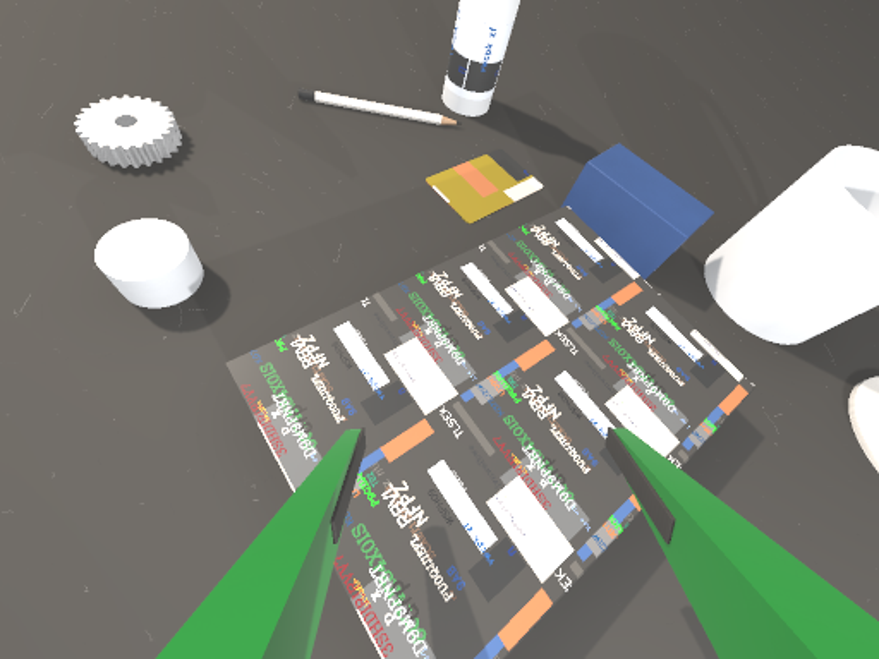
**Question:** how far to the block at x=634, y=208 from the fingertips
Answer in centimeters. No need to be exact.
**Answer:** approximately 22 centimeters

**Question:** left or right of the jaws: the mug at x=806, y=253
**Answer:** right

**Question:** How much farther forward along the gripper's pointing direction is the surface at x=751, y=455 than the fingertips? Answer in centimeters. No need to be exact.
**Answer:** approximately 9 centimeters

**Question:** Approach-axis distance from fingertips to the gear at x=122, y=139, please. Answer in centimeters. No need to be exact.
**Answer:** approximately 17 centimeters

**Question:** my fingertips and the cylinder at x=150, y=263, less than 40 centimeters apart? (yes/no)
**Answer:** yes

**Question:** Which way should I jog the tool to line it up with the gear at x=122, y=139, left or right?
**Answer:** left

